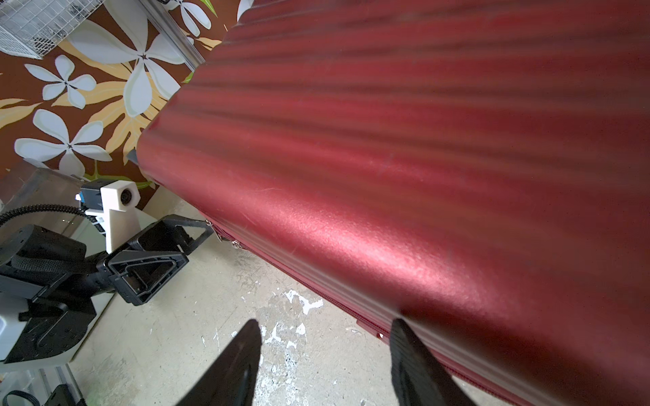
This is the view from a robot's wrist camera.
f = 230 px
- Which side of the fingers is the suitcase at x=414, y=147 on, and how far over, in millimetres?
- Right by 37 mm.
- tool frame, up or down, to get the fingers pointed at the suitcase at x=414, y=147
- Up.
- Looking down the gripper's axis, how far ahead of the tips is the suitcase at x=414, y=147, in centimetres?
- Around 3 cm.
